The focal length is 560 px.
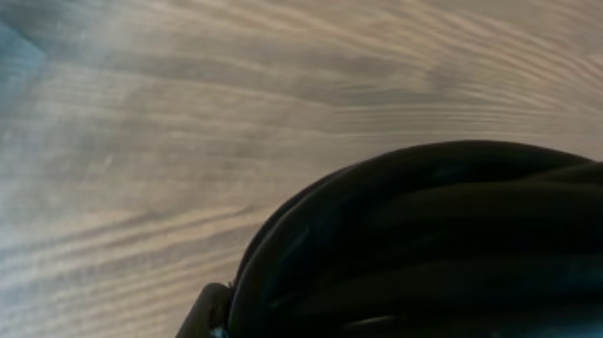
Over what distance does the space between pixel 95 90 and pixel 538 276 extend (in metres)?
0.260

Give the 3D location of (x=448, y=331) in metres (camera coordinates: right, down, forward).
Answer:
(0.020, 0.022, 0.078)

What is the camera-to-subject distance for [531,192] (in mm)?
81

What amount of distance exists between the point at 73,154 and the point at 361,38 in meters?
0.219

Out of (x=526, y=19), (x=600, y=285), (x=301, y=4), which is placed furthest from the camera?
(x=526, y=19)

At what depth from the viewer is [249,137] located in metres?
0.363

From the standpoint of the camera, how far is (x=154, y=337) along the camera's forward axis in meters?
0.358

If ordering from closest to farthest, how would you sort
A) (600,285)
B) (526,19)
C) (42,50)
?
(600,285), (42,50), (526,19)

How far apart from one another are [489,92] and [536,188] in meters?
0.483

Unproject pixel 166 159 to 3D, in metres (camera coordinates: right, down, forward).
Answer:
(-0.079, -0.006, 0.328)

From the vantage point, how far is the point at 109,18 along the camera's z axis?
283 mm

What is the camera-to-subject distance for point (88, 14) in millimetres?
276

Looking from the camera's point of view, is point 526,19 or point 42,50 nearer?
point 42,50

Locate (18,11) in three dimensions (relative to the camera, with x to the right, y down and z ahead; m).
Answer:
(-0.134, -0.074, 0.254)

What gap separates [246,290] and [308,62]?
0.307 m

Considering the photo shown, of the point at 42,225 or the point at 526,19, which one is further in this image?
the point at 526,19

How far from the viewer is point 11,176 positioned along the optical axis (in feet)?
0.899

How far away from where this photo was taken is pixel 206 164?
0.348 meters

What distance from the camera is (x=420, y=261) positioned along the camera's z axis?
0.084 meters

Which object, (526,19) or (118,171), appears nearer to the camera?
(118,171)

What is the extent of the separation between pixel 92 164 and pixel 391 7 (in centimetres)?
24.6

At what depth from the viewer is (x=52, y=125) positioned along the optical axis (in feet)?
0.919

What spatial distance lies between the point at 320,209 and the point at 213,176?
0.895 ft
